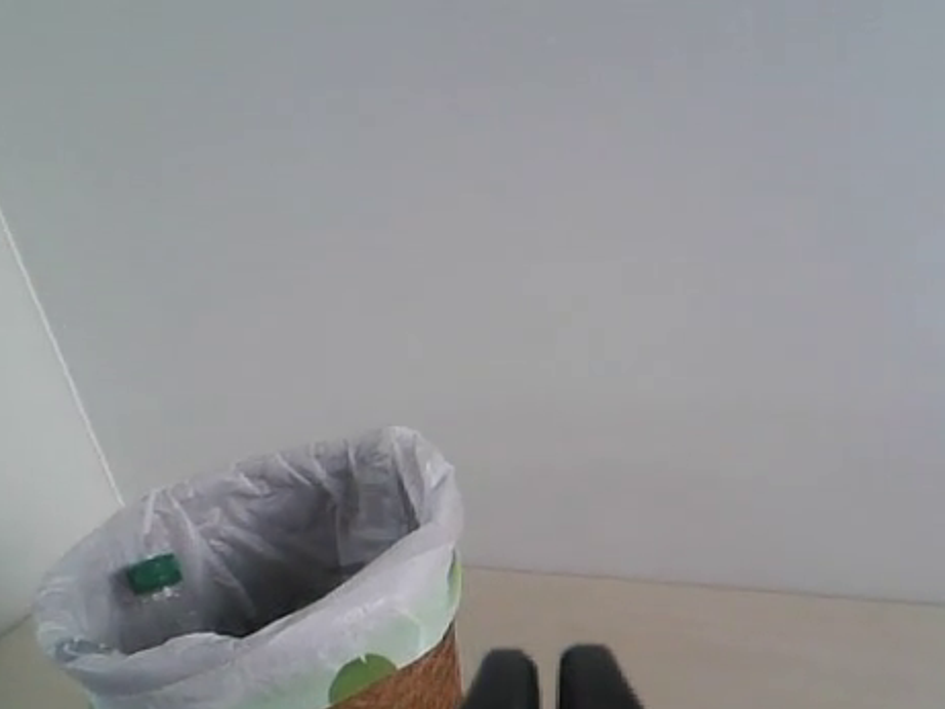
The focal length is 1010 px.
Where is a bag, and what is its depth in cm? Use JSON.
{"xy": [316, 552], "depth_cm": 74.7}
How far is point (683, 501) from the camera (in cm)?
86.2
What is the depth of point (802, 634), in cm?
83.2
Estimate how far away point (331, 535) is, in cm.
74.1
